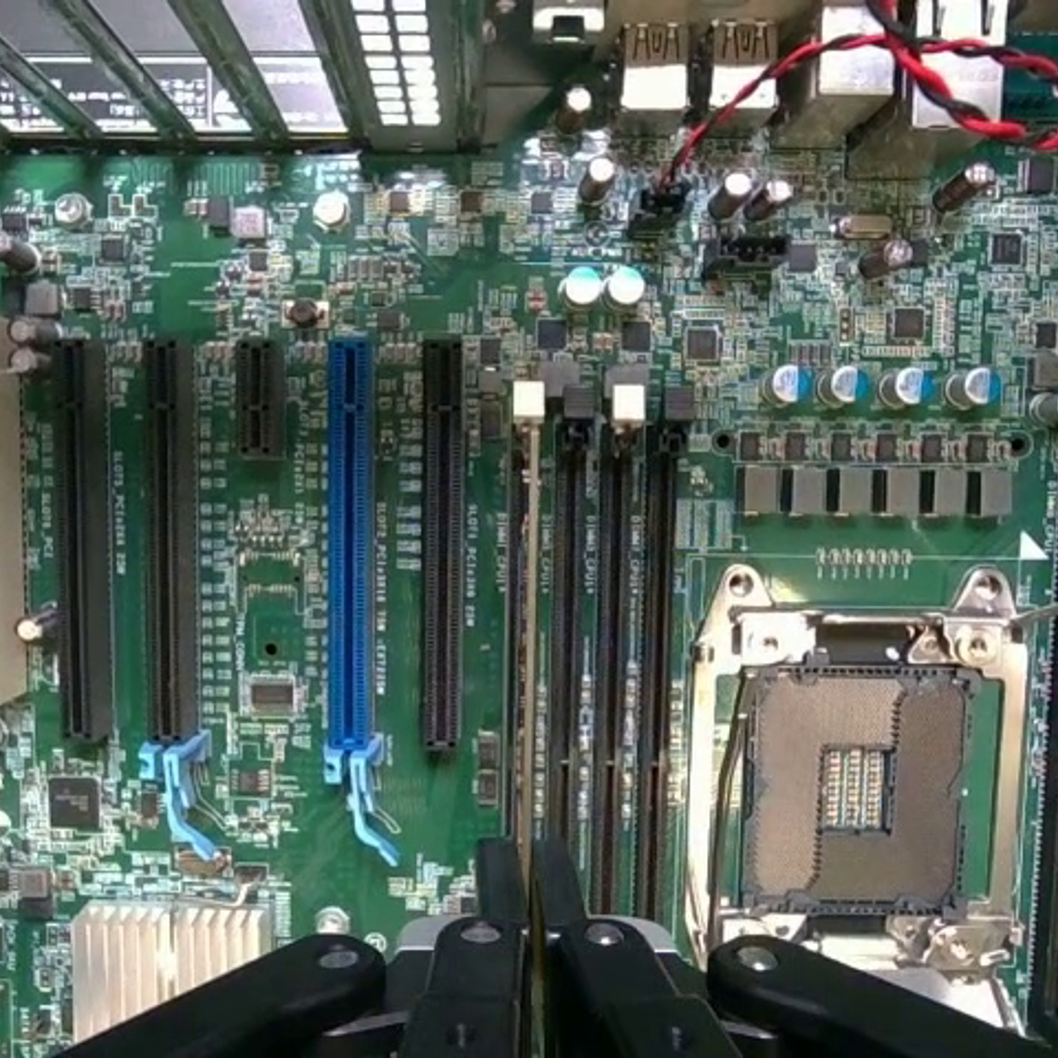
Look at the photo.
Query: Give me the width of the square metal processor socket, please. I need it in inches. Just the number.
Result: 1.9
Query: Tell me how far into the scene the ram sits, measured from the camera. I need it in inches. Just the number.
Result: 7.8
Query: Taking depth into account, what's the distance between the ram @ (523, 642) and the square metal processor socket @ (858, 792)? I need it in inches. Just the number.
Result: 3.4
